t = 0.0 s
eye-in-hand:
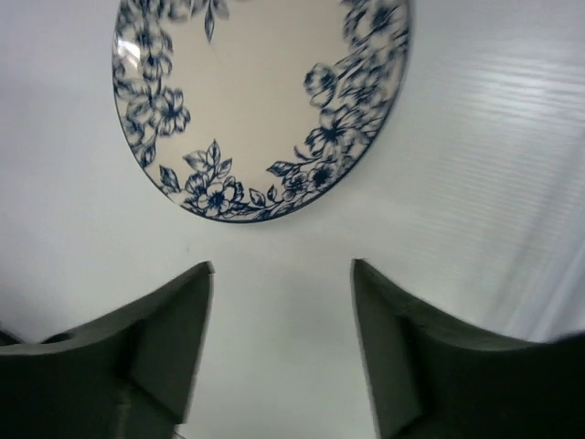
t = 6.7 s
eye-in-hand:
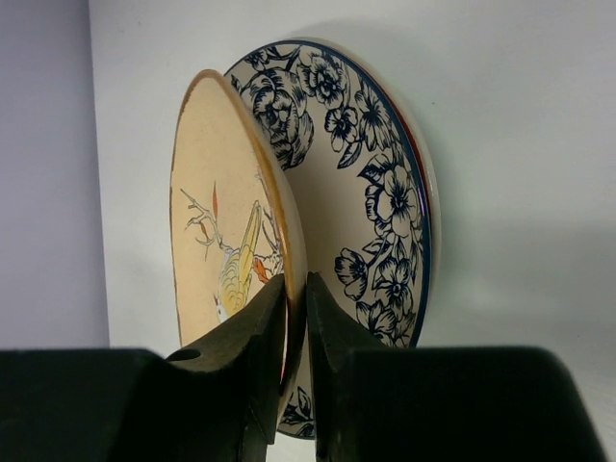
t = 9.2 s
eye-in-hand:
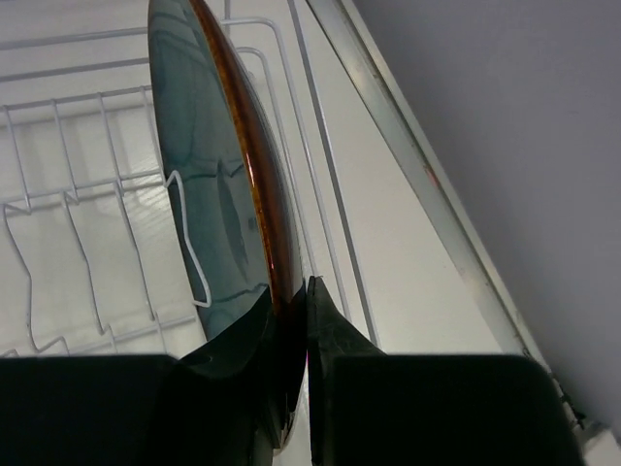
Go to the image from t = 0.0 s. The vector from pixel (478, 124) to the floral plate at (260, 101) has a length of 13.2 centimeters.
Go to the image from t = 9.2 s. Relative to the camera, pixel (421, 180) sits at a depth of 35.4 centimeters.
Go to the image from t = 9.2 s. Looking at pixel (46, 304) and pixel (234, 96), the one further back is pixel (46, 304).
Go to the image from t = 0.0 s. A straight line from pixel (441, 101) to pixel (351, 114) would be 5.9 centimeters long.
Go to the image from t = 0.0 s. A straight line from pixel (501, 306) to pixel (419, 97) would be 13.6 centimeters long.
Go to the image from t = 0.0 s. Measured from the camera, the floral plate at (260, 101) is 23.2 centimeters away.
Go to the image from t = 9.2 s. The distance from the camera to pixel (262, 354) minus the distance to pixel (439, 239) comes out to -27.9 centimeters.
